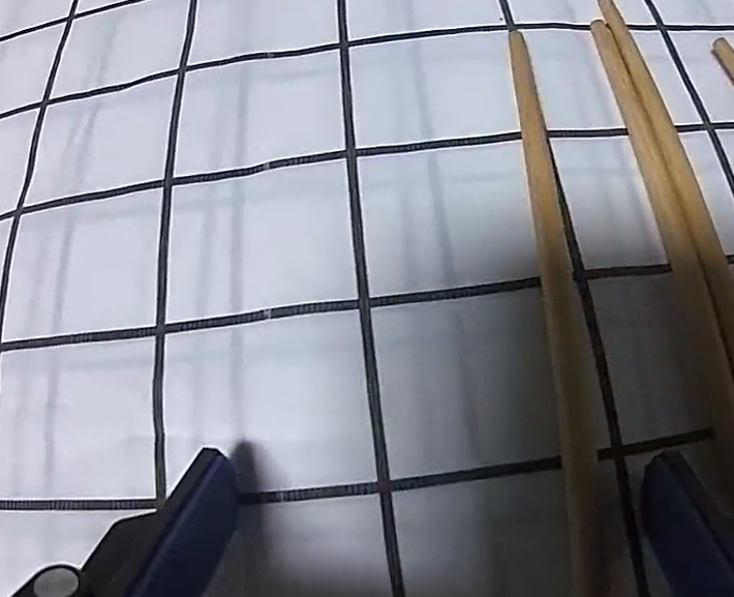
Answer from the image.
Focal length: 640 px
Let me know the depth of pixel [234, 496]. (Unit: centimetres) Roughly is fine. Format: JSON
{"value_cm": 12}
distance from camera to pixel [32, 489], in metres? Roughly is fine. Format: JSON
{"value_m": 0.13}
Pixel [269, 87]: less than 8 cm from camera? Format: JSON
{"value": false}
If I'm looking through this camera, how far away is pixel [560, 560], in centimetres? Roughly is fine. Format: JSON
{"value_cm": 11}
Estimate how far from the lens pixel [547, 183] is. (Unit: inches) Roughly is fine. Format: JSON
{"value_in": 6}
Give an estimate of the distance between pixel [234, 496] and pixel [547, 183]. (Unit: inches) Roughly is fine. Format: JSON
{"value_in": 4}
